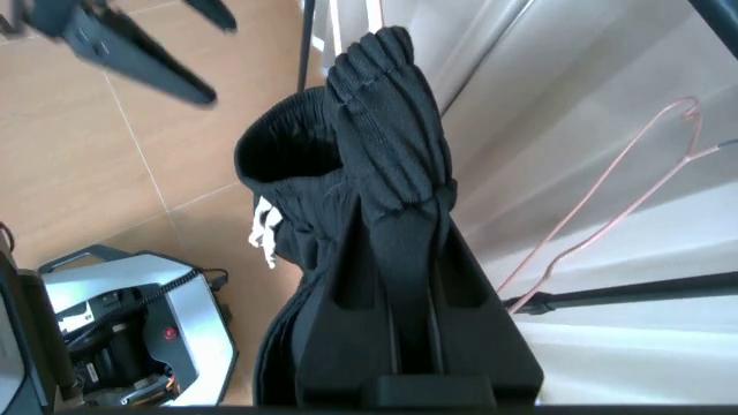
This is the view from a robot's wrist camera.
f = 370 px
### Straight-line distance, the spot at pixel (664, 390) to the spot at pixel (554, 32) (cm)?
77.4

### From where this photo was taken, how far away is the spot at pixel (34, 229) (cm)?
113.6

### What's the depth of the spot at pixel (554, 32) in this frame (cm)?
65.9

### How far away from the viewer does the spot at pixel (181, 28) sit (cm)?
148.6

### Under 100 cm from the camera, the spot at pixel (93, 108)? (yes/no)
No

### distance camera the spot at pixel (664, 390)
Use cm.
78.1

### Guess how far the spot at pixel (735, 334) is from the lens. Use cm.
60.1

